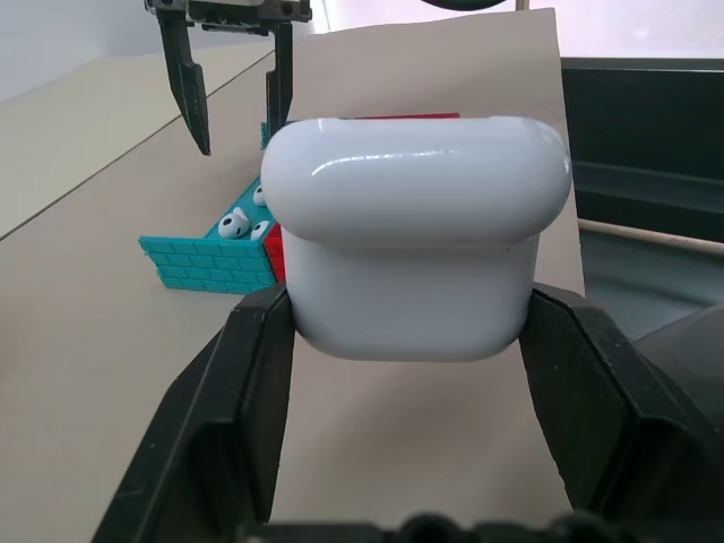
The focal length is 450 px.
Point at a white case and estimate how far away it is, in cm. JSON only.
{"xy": [413, 220], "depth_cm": 7.1}
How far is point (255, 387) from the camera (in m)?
0.065
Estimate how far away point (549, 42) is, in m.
0.464
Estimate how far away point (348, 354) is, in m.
0.092
